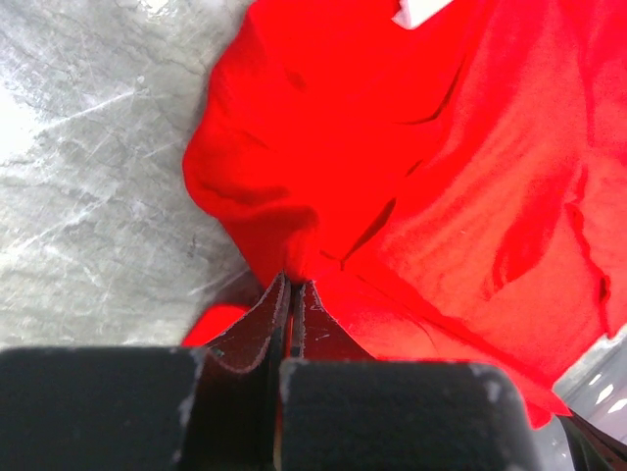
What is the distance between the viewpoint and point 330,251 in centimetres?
22.1

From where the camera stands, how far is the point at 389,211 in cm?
22.3

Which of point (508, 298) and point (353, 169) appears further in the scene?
point (508, 298)

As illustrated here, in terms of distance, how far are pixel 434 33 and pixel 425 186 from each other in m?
0.080

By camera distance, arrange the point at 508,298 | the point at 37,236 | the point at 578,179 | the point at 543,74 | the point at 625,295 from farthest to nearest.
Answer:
the point at 625,295 → the point at 508,298 → the point at 578,179 → the point at 543,74 → the point at 37,236

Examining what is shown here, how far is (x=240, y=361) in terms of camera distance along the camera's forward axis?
7.0cm

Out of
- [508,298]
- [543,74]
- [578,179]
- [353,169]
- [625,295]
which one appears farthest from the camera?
[625,295]

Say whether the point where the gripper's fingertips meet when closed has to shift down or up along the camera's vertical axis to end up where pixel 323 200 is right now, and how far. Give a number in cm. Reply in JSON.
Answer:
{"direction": "up", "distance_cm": 3.7}

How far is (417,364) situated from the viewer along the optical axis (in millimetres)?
33

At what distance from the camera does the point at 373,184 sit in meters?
0.210

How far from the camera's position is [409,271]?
263mm

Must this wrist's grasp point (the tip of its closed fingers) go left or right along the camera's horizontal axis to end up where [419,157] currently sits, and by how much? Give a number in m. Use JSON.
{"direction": "right", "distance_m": 0.066}

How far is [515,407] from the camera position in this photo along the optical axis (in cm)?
3.1

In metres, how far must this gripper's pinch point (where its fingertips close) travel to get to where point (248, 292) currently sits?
0.076

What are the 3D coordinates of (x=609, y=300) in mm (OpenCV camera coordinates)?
(344, 72, 438)

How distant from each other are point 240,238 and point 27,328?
0.340ft

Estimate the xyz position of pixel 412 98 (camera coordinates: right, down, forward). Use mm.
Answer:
(51, -71, 194)

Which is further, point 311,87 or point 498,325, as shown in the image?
point 498,325

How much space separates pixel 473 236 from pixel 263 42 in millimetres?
202

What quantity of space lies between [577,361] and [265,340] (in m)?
0.629

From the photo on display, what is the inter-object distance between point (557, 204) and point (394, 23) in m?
0.195

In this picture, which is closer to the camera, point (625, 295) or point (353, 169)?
point (353, 169)

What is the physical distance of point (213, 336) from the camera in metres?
0.209

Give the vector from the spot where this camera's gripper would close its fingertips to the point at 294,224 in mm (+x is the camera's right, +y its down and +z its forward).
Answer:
(-3, -24, 34)

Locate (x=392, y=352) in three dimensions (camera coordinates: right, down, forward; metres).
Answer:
(0.053, 0.075, 0.251)

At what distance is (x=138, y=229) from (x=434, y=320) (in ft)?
0.755

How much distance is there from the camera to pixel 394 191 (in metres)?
0.219
